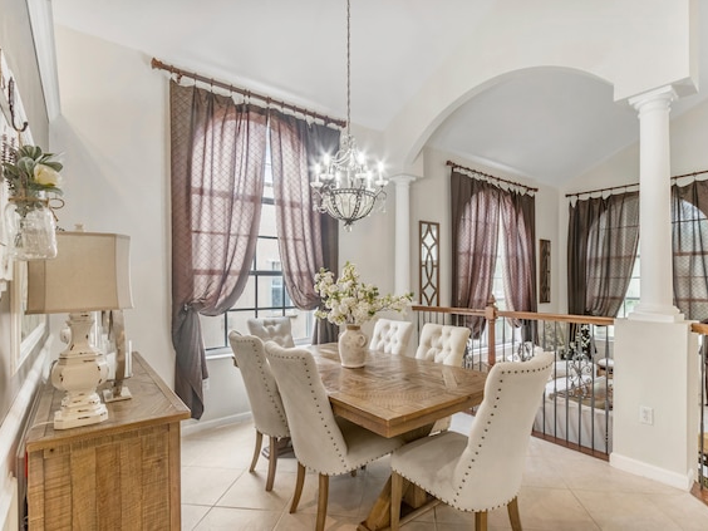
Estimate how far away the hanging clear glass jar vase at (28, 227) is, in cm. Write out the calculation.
Edge pixels: (34, 204), (34, 260)
True size ≈ 15.6 cm
Size in pixels = 260 − 204 = 56 px
Focal length ≈ 390 px
Distance = focal length × true size / size in pixels = 390 × 15.6 / 56 = 108.6 cm
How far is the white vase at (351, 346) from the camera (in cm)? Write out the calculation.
Edge pixels: (354, 324), (350, 369)
True size ≈ 29.8 cm
Size in pixels = √((354 − 350)² + (369 − 324)²) = 45 px
Distance = focal length × true size / size in pixels = 390 × 29.8 / 45 = 258.3 cm
